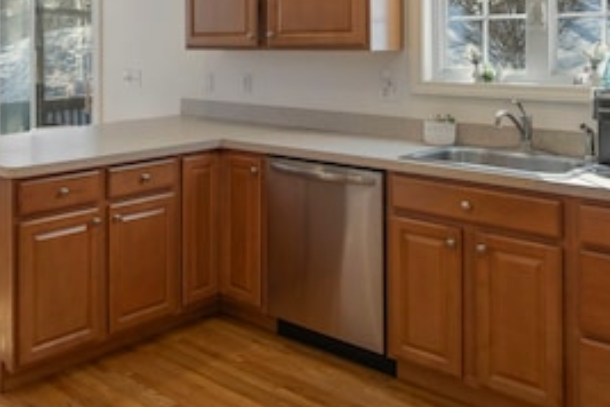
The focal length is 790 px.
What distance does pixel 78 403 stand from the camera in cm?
298

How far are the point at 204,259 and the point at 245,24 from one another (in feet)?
3.97

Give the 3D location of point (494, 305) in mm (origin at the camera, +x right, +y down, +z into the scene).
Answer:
(653, 357, 3074)

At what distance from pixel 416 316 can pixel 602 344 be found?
663 millimetres

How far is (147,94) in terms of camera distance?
5.06 metres

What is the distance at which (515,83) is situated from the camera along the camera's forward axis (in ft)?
12.1

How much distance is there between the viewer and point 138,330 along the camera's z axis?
357cm

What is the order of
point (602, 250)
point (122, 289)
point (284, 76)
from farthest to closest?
point (284, 76) > point (122, 289) > point (602, 250)

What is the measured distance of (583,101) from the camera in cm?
347

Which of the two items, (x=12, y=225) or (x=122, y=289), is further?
(x=122, y=289)

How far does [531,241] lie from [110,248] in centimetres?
162

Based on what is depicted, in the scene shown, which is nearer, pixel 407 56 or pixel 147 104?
pixel 407 56

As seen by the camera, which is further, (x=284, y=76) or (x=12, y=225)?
(x=284, y=76)

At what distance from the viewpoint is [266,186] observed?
3.66 m

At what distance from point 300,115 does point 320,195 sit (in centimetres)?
97

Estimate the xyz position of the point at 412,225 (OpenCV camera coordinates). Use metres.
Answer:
(0.40, 0.08, 3.23)

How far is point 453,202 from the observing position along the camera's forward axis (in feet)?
10.2

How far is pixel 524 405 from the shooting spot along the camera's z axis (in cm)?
310

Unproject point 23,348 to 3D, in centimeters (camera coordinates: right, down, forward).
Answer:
(-110, 57, 300)

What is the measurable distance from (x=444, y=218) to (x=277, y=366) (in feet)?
3.14

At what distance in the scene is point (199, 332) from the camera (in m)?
3.79

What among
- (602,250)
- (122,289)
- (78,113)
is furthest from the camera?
(78,113)

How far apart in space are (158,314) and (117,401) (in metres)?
0.61
